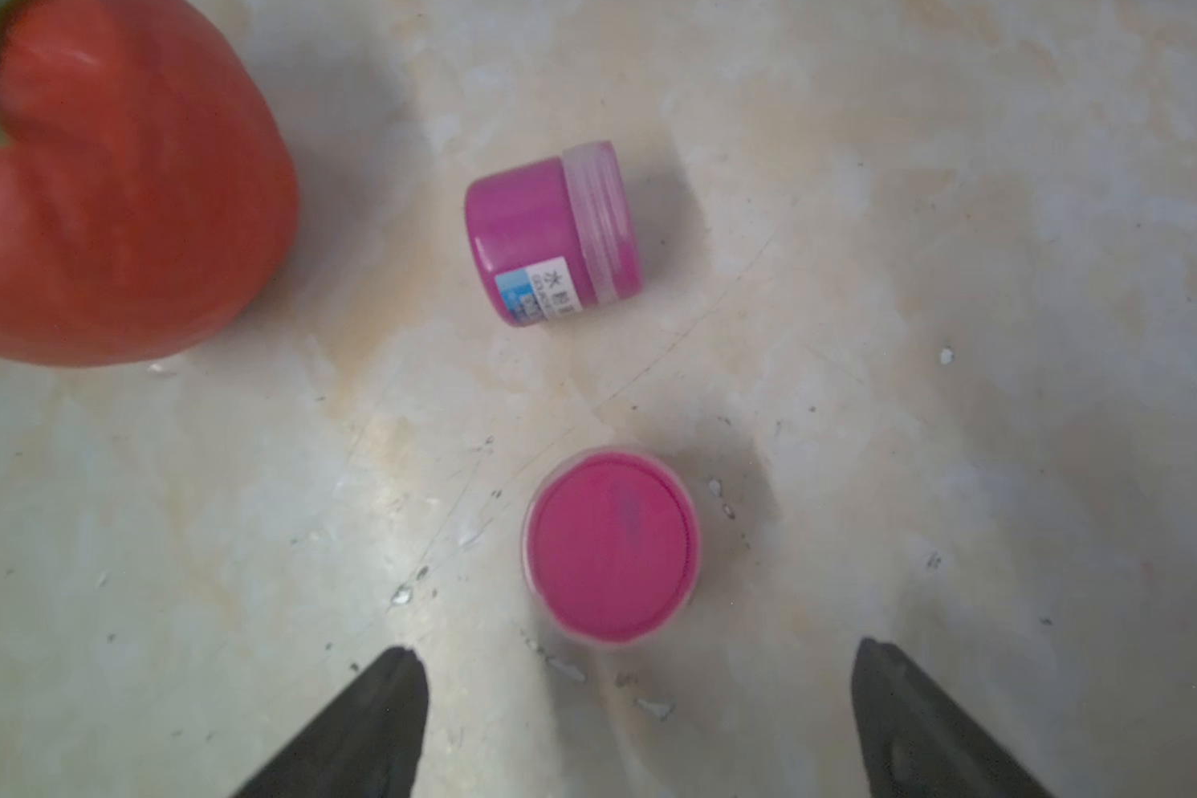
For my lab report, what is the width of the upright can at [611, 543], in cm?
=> 3.1 centimetres.
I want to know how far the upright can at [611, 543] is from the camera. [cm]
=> 9.6 centimetres.
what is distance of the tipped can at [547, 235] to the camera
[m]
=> 0.112 metres.
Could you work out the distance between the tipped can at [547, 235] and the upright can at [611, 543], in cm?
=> 5.8 centimetres.
